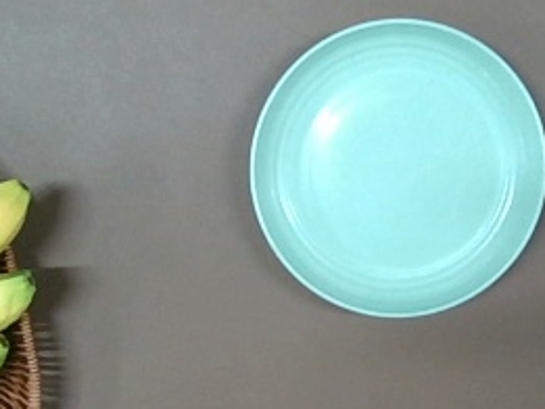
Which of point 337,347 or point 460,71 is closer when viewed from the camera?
point 460,71

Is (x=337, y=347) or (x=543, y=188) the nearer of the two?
(x=543, y=188)

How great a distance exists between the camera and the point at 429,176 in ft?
1.818

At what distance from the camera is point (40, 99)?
0.583 m

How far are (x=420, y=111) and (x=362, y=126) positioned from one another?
4.1 centimetres

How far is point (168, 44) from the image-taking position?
1.872ft

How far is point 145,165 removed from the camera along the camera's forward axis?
58.1 cm

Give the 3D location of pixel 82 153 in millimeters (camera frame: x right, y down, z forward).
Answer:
(-132, -35, 585)

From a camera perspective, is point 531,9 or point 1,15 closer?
point 531,9

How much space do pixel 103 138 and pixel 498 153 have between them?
27.3 cm

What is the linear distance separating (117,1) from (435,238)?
270 millimetres

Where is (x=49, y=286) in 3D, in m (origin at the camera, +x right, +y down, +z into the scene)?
(-0.160, 0.061, 0.597)

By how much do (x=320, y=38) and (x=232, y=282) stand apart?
181mm

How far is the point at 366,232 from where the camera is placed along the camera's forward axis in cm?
56.2

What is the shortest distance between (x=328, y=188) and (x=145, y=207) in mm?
131

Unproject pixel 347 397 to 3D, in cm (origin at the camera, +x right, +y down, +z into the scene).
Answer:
(5.5, 14.2, 58.2)

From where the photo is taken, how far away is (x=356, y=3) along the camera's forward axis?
0.555 meters

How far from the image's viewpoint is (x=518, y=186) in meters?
0.540

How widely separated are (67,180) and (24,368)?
0.136 meters

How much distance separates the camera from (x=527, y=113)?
529mm

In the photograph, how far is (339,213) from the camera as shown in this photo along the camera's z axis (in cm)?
56.3
